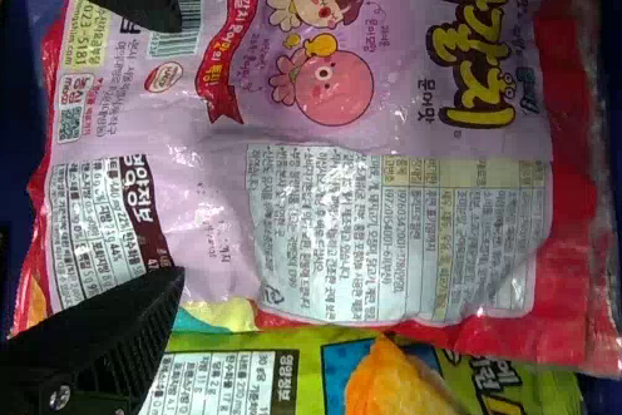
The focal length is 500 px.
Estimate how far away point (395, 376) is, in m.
0.174
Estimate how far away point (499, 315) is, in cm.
17.4
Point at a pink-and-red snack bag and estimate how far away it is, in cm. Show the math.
Position in the image: (395, 126)
Endpoints: (49, 95), (604, 140)
Span in the image = √((604 - 49)² + (140 - 95)²) = 557 px
Real span ≈ 19.9 cm
Depth = focal length · real span / span in the image = 500 · 19.9 / 557 = 17.9 cm
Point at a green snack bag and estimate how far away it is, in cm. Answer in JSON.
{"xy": [495, 395], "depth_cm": 17.8}
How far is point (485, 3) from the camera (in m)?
0.179
